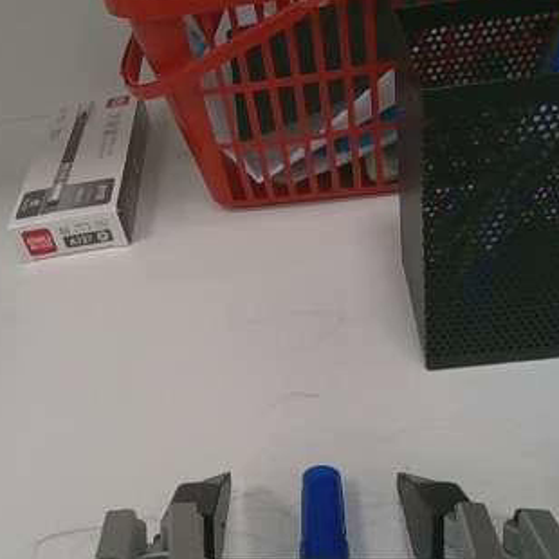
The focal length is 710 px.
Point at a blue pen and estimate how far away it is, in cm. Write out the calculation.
Location: (325, 514)
Edges: (300, 513), (345, 513)
Apparent size = 345 - 300 = 45 px
Physical size ≈ 1.3 cm
Depth = focal length · physical size / apparent size = 710 · 1.3 / 45 = 20.5 cm
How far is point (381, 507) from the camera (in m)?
0.225
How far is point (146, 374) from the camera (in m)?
0.288
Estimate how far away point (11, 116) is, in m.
0.506
